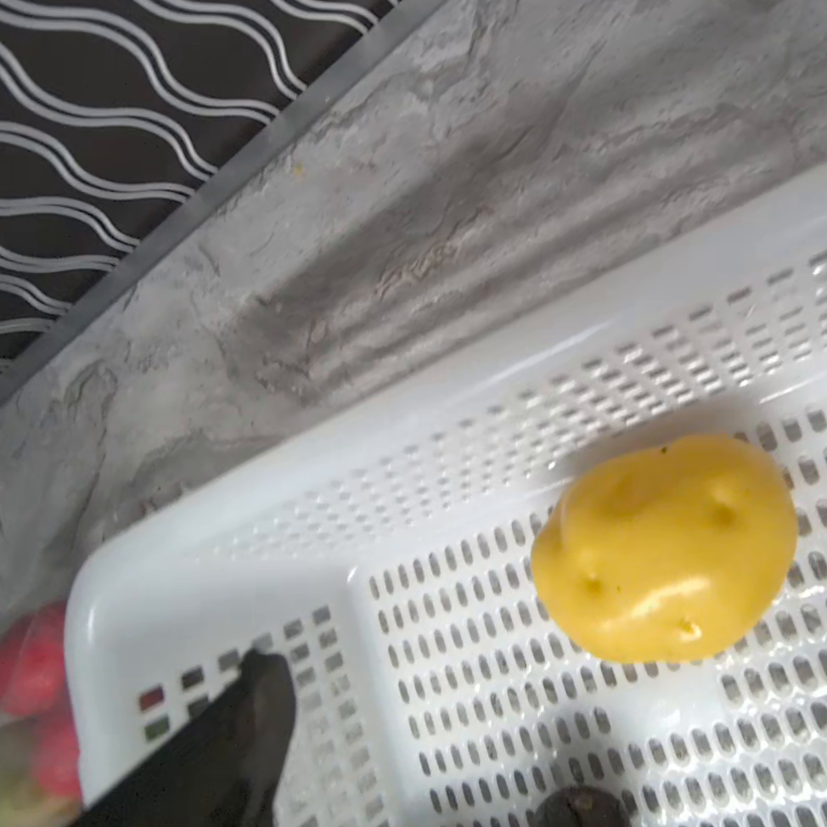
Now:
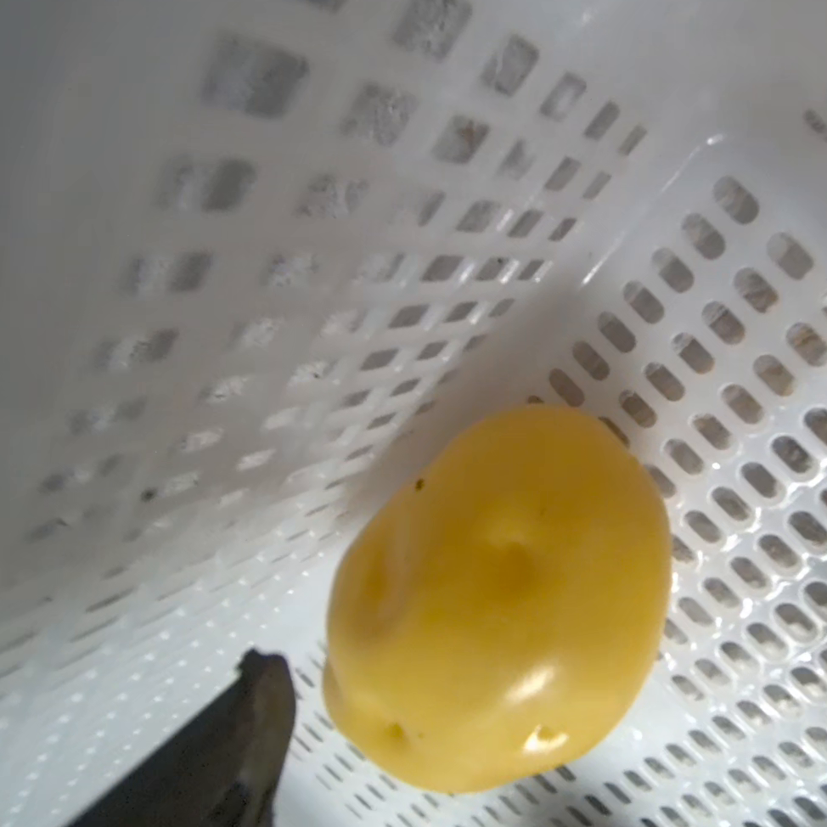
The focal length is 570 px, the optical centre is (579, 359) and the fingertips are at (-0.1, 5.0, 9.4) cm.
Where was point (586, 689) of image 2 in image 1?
[730, 605]
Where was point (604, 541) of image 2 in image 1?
[773, 528]
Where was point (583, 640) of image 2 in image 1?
[740, 576]
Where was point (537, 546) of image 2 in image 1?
[737, 510]
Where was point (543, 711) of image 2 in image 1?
[701, 605]
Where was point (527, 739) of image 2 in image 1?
[676, 624]
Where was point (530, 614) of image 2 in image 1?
[725, 541]
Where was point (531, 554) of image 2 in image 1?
[733, 513]
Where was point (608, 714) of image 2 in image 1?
[730, 632]
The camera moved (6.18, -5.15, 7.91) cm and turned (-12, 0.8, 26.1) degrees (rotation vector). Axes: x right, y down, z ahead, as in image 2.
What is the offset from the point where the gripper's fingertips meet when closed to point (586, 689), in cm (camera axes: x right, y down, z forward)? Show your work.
Match in image 1: (730, 605)
Lens distortion: small
Corrected for the turn = (730, 605) rotated by (12, -0.8, -26.1) degrees = (776, 394)
Shift in y = 394 − 689 = -295 px
Pixels from centre = 394 − 359 = 35 px
Depth = (focal length × move down − pixels from centre × move ahead) / shift = (570 × (-5.15) − 35 × 7.91) / (-295) = (-2935.5 − 276.85) / (-295) = -3212.35 / (-295) = 10.9 cm
Right of the camera ≈ 0.1 cm
Down from the camera ≈ 5.9 cm
Offset = (right, down, depth) − fingertips = (0.1, 5.9, 10.9) − (-0.1, 5.0, 9.4) = (0.2, 0.9, 1.5) cm
Between the fingers? maybe
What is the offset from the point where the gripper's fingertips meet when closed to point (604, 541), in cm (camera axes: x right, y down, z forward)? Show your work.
Match in image 1: (773, 528)
Lens distortion: small
Corrected for the turn = (773, 528) rotated by (12, -0.8, -26.1) degrees = (787, 311)
Shift in y = 311 − 541 = -230 px
Pixels from centre = 311 − 359 = -48 px
Depth = (focal length × move down − pixels from centre × move ahead) / shift = (570 × (-5.15) − (-48) × 7.91) / (-230) = (-2935.5 − (-379.68)) / (-230) = -2555.82 / (-230) = 11.1 cm
Right of the camera ≈ 0.5 cm
Down from the camera ≈ 3.3 cm
Offset = (right, down, depth) − fingertips = (0.5, 3.3, 11.1) − (-0.1, 5.0, 9.4) = (0.6, -1.7, 1.7) cm
Between the fingers? no
